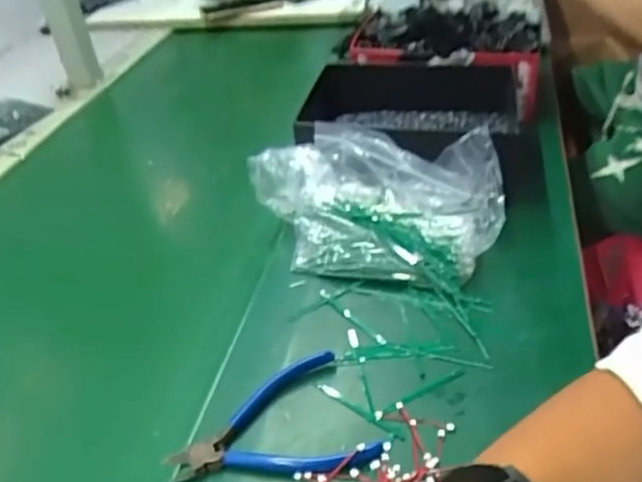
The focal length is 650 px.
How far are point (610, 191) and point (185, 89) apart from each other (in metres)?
0.754

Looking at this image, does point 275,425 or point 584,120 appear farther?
point 584,120

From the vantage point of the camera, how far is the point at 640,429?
357 mm

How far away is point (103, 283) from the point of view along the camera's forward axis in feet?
3.083

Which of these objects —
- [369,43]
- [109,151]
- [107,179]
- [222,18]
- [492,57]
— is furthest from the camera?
[222,18]

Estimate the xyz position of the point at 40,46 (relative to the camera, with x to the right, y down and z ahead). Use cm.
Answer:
(-53.8, -37.3, 134.5)

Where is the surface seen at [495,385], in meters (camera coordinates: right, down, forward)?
(0.134, 0.111, 0.485)

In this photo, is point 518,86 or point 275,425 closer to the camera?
point 275,425

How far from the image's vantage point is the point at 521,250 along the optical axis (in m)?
0.620

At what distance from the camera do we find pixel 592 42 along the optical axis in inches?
82.17

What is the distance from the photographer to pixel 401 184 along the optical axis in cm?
61.8

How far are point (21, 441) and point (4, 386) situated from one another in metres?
0.071

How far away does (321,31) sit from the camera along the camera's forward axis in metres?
1.355

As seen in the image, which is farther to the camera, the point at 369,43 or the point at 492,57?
the point at 369,43

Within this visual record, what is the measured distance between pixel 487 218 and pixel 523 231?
1.61 inches

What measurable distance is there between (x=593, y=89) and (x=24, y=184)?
3.788 ft

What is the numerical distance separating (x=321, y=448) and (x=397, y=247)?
0.213 metres

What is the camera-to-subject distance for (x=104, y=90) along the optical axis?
3.661 feet

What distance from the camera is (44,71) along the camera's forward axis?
1.354 m

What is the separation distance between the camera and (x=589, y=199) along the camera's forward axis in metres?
1.080

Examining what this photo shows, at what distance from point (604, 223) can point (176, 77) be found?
31.11 inches

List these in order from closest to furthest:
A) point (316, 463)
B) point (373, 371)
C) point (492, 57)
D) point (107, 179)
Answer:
point (316, 463), point (373, 371), point (492, 57), point (107, 179)

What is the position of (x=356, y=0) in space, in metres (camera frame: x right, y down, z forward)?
(0.074, -0.478, 1.334)
